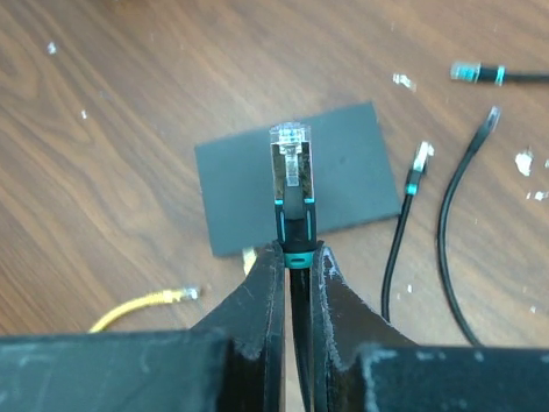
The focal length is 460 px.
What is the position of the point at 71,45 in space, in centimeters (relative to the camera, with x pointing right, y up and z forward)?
(-21.0, 16.6, 48.1)

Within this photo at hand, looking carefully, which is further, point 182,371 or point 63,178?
point 63,178

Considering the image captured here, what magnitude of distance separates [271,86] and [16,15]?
299 mm

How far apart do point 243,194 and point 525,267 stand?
0.238 meters

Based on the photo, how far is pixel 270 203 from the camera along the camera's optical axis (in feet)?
1.253

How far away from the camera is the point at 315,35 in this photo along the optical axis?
0.433 m

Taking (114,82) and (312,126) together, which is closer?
(312,126)

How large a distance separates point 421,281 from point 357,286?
53 millimetres

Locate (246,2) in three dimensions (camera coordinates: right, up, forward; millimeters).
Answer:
(-28, 202, 454)

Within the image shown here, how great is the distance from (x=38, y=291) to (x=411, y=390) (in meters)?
0.465

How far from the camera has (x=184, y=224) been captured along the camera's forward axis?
41.9 centimetres

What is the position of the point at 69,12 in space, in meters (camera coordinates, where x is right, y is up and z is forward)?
(-0.217, 0.205, 0.490)

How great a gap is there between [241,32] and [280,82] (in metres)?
0.069

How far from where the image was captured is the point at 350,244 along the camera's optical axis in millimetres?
388

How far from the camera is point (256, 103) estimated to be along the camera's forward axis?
43.0cm

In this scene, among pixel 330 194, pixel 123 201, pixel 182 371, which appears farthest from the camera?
pixel 123 201

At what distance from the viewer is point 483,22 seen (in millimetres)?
405

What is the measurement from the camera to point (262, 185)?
0.386 m

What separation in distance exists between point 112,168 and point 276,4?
8.88 inches

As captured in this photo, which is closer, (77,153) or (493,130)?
(493,130)

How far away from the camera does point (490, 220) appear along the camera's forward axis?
371 mm

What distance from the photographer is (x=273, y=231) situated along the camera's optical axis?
14.84 inches

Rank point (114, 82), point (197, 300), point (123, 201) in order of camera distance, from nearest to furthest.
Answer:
point (197, 300), point (123, 201), point (114, 82)
